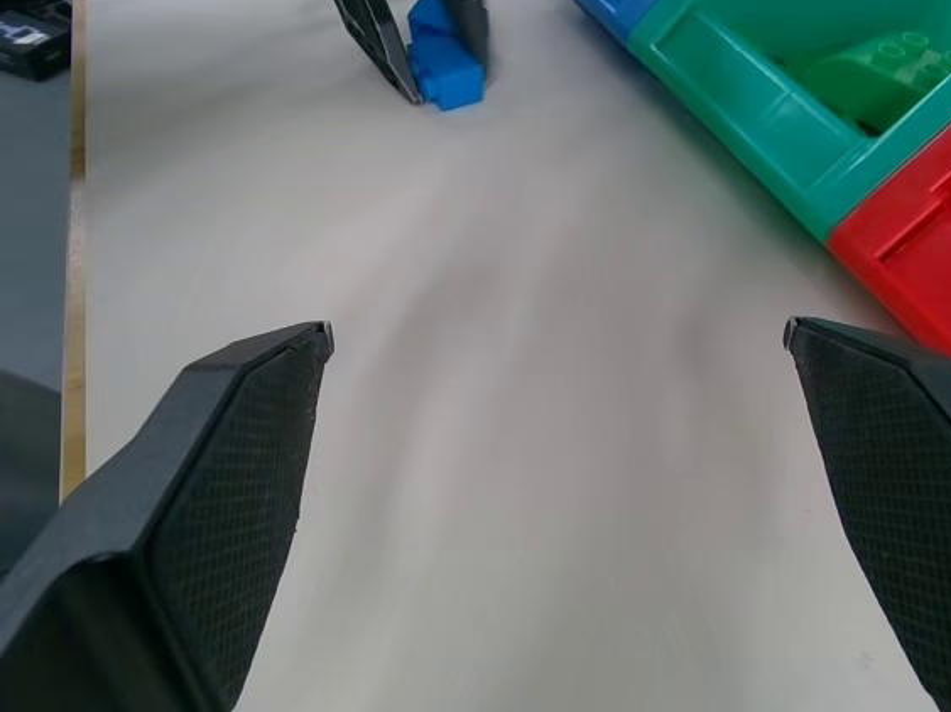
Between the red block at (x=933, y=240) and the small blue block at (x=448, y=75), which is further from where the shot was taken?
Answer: the small blue block
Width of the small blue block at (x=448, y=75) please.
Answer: 2.3 cm
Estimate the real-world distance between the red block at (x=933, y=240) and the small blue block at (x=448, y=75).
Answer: 17.7 cm
